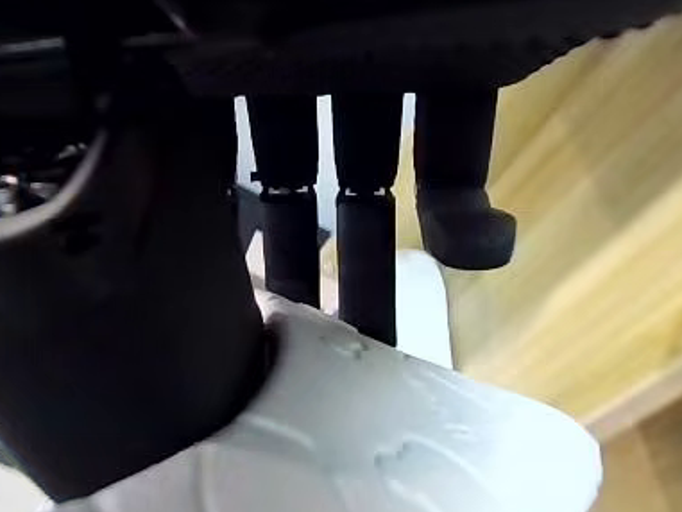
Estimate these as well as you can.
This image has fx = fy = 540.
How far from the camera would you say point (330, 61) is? approximately 0.063 m
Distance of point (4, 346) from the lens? approximately 0.053 m
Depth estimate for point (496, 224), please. approximately 0.116 m
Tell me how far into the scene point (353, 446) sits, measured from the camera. approximately 0.084 m
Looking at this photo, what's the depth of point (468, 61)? approximately 0.071 m
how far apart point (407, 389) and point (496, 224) approximately 0.041 m
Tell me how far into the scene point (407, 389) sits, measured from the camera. approximately 0.098 m
